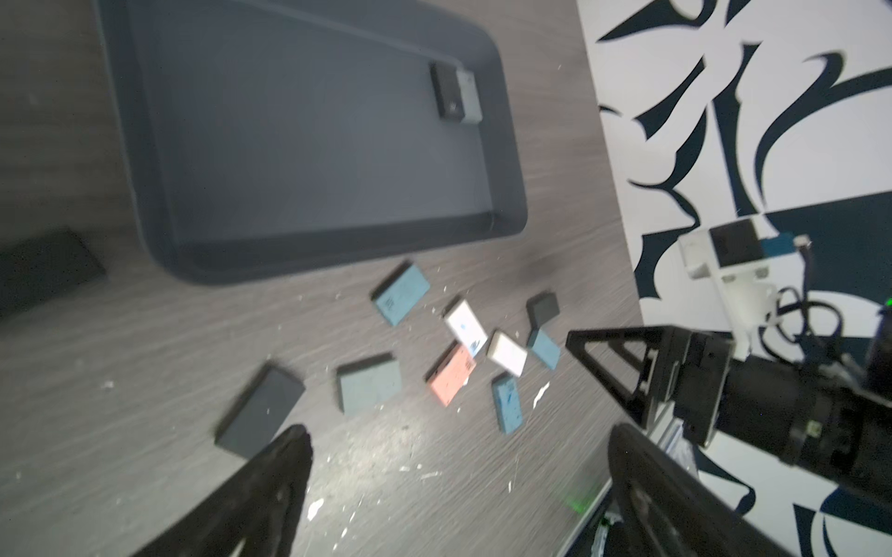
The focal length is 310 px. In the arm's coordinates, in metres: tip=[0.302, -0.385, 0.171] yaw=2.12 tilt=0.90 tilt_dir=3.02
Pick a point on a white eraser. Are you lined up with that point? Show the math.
White eraser: at (506, 352)
Where the gripper would land if it went straight down: (314, 382)
Offset right in the image ≈ 0.182 m
Offset up in the image ≈ 0.013 m
Image right, in the arm's axes = (cos(yaw), sin(yaw)) = (cos(2.12), sin(2.12)) = (-0.522, 0.853)
Image up, in the arm's axes = (-sin(yaw), cos(yaw)) = (-0.853, -0.522)
Move = offset right × image right + offset up × image up = 0.182 × (-0.522, 0.853) + 0.013 × (-0.853, -0.522) = (-0.106, 0.148) m
New position = tip + move = (0.302, -0.385) + (-0.106, 0.148) = (0.196, -0.237) m
Length of the move = √((-0.106)² + 0.148²) = 0.182 m
Lined up (within 0.02 m)? 0.182 ≥ 0.02, so no
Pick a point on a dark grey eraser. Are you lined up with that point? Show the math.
Dark grey eraser: at (249, 432)
Where the gripper would land if it went straight down: (314, 382)
Offset right in the image ≈ -0.036 m
Offset up in the image ≈ -0.022 m
Image right, in the arm's axes = (cos(yaw), sin(yaw)) = (cos(2.12), sin(2.12)) = (-0.522, 0.853)
Image up, in the arm's axes = (-sin(yaw), cos(yaw)) = (-0.853, -0.522)
Move = offset right × image right + offset up × image up = -0.036 × (-0.522, 0.853) + (-0.022) × (-0.853, -0.522) = (0.038, -0.019) m
New position = tip + move = (0.302, -0.385) + (0.038, -0.019) = (0.340, -0.404) m
Length of the move = √(0.038² + (-0.019)²) = 0.042 m
Lined up (within 0.02 m)? 0.042 ≥ 0.02, so no
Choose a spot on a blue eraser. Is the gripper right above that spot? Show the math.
Blue eraser: at (407, 288)
Where the gripper would land if it went straight down: (314, 382)
Offset right in the image ≈ 0.063 m
Offset up in the image ≈ 0.065 m
Image right, in the arm's axes = (cos(yaw), sin(yaw)) = (cos(2.12), sin(2.12)) = (-0.522, 0.853)
Image up, in the arm's axes = (-sin(yaw), cos(yaw)) = (-0.853, -0.522)
Move = offset right × image right + offset up × image up = 0.063 × (-0.522, 0.853) + 0.065 × (-0.853, -0.522) = (-0.088, 0.020) m
New position = tip + move = (0.302, -0.385) + (-0.088, 0.020) = (0.214, -0.365) m
Length of the move = √((-0.088)² + 0.020²) = 0.090 m
Lined up (within 0.02 m)? 0.090 ≥ 0.02, so no
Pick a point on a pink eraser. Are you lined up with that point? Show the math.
Pink eraser: at (453, 372)
Where the gripper would land if it went straight down: (314, 382)
Offset right in the image ≈ 0.114 m
Offset up in the image ≈ -0.001 m
Image right, in the arm's axes = (cos(yaw), sin(yaw)) = (cos(2.12), sin(2.12)) = (-0.522, 0.853)
Image up, in the arm's axes = (-sin(yaw), cos(yaw)) = (-0.853, -0.522)
Move = offset right × image right + offset up × image up = 0.114 × (-0.522, 0.853) + (-0.001) × (-0.853, -0.522) = (-0.059, 0.098) m
New position = tip + move = (0.302, -0.385) + (-0.059, 0.098) = (0.243, -0.287) m
Length of the move = √((-0.059)² + 0.098²) = 0.114 m
Lined up (within 0.02 m)? 0.114 ≥ 0.02, so no
